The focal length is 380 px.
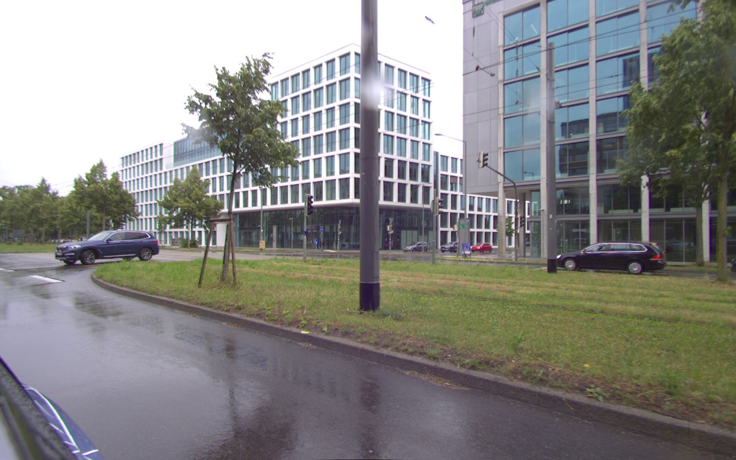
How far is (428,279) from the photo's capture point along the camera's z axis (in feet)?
42.1

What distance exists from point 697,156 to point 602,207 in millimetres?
13577

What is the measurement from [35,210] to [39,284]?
6813cm

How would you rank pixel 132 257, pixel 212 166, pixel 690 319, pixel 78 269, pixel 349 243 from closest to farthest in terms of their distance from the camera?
pixel 690 319
pixel 78 269
pixel 132 257
pixel 349 243
pixel 212 166

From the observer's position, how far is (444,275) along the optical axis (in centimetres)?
1493

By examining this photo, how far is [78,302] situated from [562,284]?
44.4ft

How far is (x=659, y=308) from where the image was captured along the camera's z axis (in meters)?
7.81

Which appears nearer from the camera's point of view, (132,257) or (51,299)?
(51,299)

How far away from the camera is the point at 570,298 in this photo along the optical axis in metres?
8.89

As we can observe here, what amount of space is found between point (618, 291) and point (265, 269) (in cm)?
1342

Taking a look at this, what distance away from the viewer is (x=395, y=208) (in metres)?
57.2

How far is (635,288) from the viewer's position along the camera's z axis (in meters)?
11.4

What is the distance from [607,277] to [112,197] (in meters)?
52.8

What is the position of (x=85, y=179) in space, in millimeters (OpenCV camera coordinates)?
(-33137, -5719, 45828)

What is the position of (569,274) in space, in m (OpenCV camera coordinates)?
(8.20, 1.75, 15.15)

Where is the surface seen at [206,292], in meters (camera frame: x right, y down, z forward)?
(-3.57, 1.42, 8.78)

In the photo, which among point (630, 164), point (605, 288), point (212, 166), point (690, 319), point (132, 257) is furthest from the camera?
point (212, 166)

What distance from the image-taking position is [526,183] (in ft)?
125

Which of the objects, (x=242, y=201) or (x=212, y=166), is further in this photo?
(x=212, y=166)

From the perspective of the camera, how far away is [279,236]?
214 feet

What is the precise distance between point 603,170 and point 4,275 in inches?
1612

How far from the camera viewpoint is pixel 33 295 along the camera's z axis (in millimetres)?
10251

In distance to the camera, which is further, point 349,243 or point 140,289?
point 349,243
